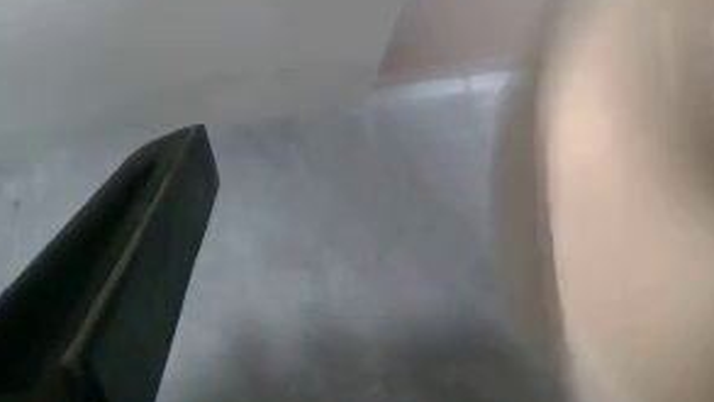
Q1. I'd like the distance from the camera to point x=388, y=203. A rough figure will do.
A1. 742 mm

Q2. I'd like the distance from the camera to point x=237, y=322. A rough figure will do.
A2. 712 mm

Q3. I'd like the distance from the camera to point x=408, y=91. A rough figure will do.
A3. 763 mm

Q4. I'd like the distance from the camera to point x=498, y=305. A rough figure will do.
A4. 737 mm

Q5. I'd like the distance from the camera to point x=28, y=239. A rough figure will do.
A5. 711 mm

Q6. I'd like the distance from the camera to point x=64, y=98. A rough figure will do.
A6. 503 mm

